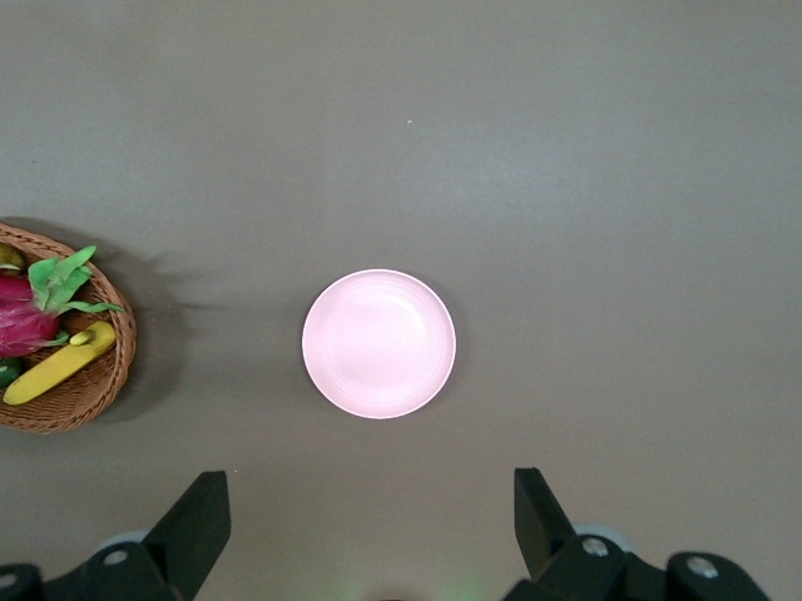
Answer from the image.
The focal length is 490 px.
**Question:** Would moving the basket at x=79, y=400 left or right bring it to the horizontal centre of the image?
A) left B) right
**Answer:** B

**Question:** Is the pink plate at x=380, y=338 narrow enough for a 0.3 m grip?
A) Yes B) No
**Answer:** A

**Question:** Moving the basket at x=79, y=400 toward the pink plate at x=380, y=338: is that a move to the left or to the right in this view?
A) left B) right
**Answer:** B

